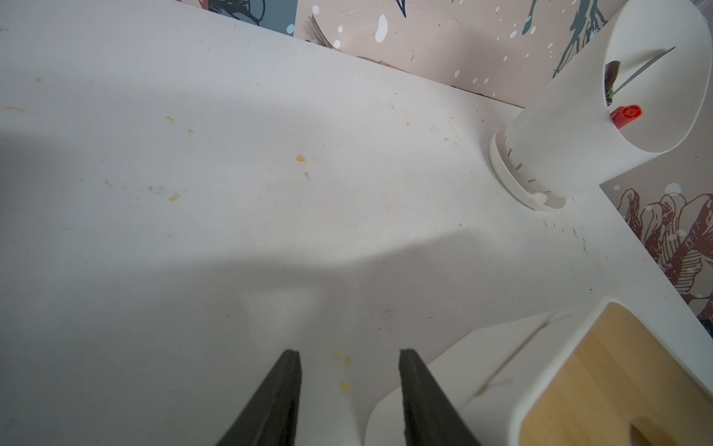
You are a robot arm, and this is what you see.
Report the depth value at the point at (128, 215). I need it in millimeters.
about 129 millimeters
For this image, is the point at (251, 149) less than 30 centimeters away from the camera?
yes
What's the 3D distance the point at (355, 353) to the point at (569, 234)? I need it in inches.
about 13.0 inches
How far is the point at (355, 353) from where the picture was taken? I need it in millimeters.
about 144 millimeters
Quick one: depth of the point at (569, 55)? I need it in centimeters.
about 48.7 centimeters
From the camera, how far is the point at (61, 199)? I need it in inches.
about 4.8 inches
